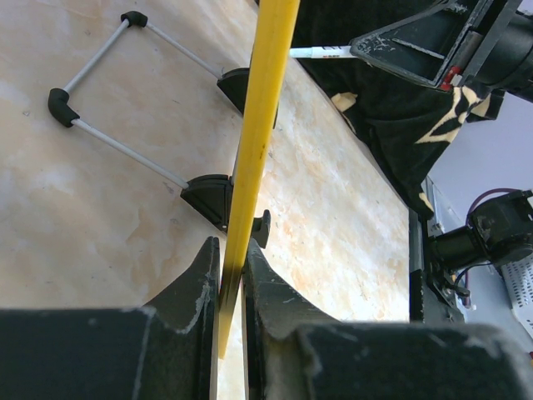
What is the distance that the fingertips are from the white marker, in cm? Return JSON.
Answer:
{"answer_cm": 26.0}
